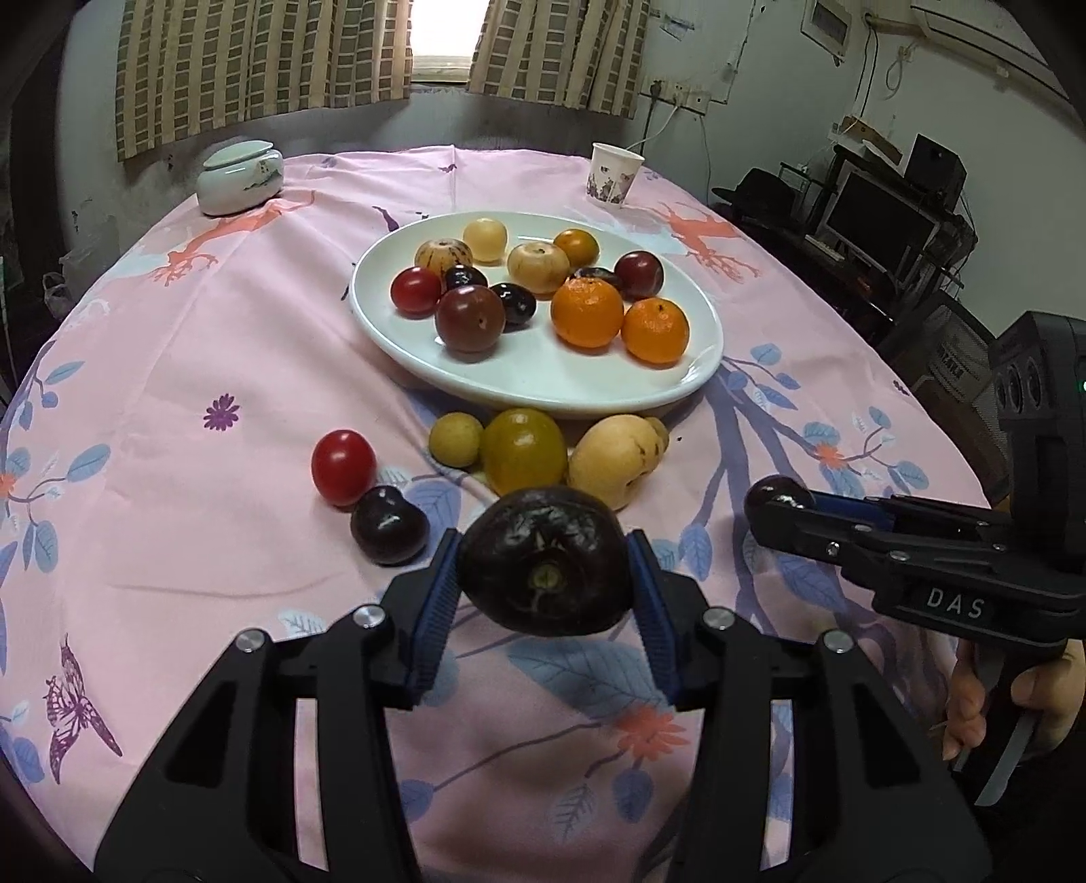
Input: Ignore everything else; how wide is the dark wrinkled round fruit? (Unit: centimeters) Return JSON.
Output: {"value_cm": 5}
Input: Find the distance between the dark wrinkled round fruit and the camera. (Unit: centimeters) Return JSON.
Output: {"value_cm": 10}
